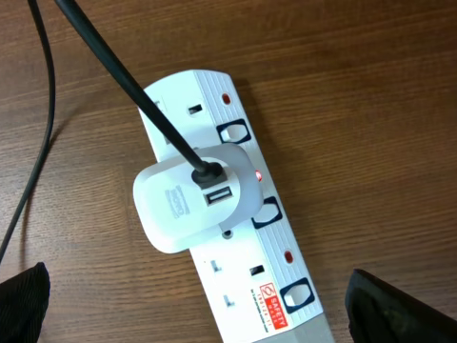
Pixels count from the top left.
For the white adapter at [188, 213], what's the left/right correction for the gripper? 0.2 inches to the left
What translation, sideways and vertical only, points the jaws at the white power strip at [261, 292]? 1.5 inches to the right, 2.9 inches down
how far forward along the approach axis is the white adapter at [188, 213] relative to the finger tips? About 2.6 inches
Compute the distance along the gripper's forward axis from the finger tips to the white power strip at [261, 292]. About 2.7 inches
